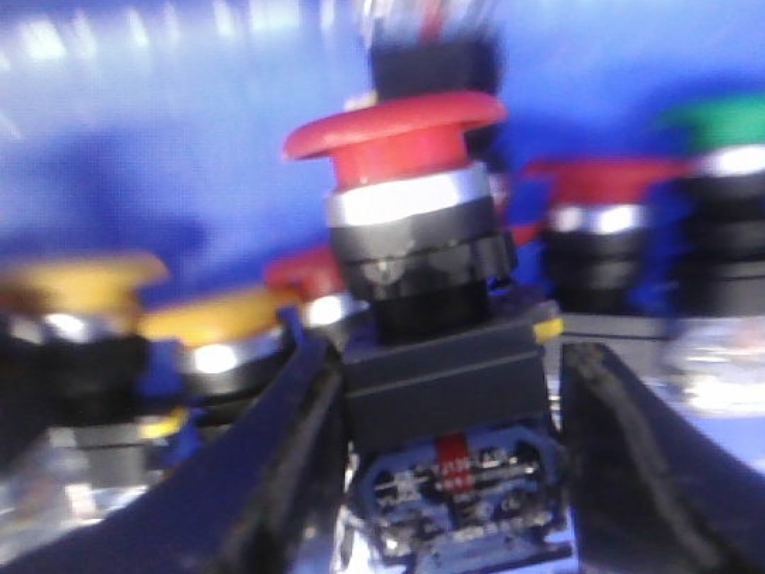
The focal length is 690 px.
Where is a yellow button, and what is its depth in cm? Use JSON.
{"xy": [236, 314], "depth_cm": 16.5}
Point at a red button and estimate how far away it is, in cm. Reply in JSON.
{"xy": [400, 137], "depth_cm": 10.7}
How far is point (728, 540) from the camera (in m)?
0.06
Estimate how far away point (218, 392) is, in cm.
16.8
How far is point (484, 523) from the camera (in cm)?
11.3
